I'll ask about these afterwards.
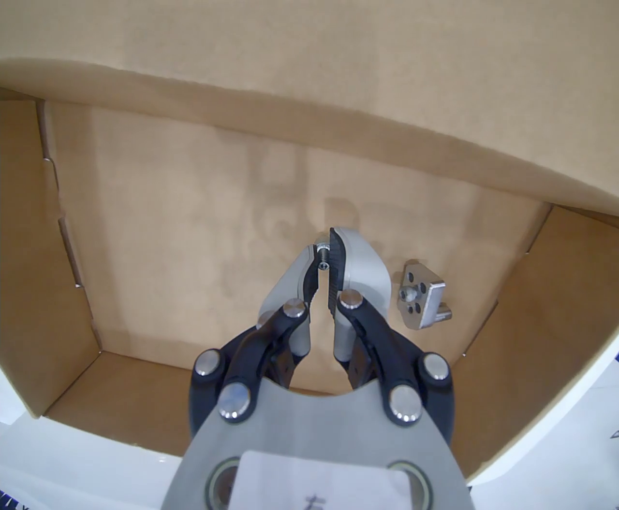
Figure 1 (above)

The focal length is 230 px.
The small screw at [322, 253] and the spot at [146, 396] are 184 millimetres apart.
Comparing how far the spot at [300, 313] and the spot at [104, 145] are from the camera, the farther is the spot at [104, 145].
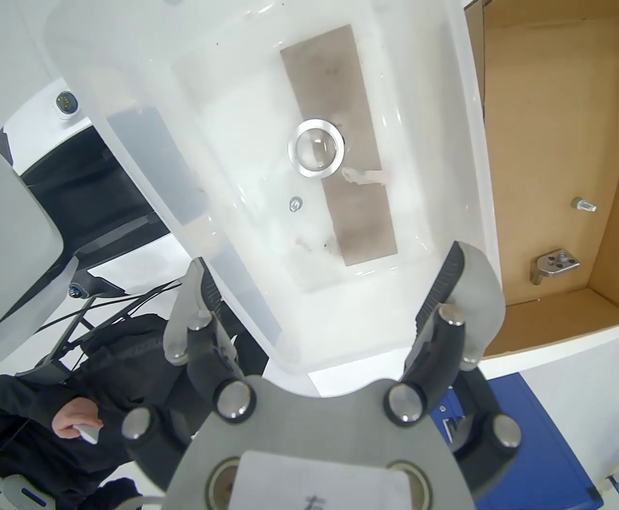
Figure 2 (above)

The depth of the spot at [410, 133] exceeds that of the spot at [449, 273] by 116 millimetres.
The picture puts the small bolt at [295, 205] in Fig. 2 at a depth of 239 millimetres.
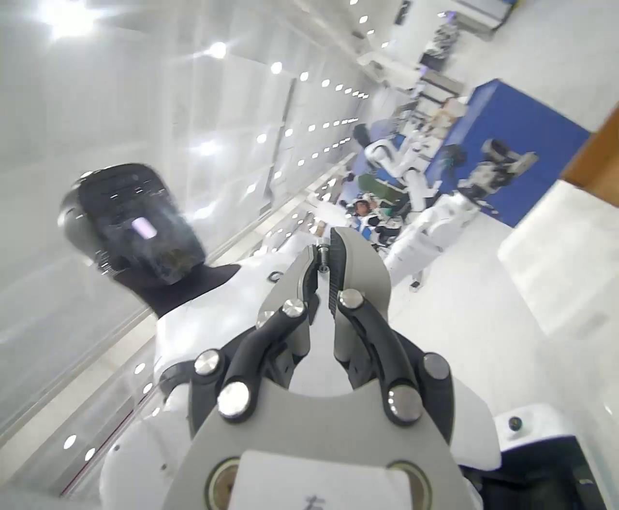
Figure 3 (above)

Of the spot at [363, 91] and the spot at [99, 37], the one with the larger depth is the spot at [363, 91].
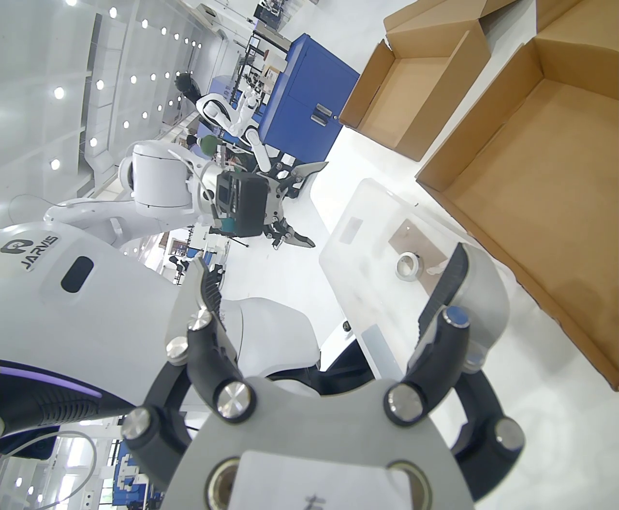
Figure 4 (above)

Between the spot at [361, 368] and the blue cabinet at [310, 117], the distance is 1462 millimetres.
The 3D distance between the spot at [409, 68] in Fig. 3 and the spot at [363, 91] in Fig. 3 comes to 2050 millimetres.
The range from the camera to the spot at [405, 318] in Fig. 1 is 156 millimetres.
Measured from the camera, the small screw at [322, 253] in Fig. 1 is 125 millimetres away.
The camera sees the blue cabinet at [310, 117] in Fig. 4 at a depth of 1493 millimetres.
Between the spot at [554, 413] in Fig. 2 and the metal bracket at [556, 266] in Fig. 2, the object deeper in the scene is the spot at [554, 413] in Fig. 2.
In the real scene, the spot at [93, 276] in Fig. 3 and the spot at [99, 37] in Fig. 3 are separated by 3257 millimetres, point to point.
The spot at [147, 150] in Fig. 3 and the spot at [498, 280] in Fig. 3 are 4652 millimetres apart.
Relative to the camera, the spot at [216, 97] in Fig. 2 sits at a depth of 193 millimetres.
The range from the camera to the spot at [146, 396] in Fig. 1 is 167 millimetres.
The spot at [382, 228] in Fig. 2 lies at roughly 253 millimetres from the camera.
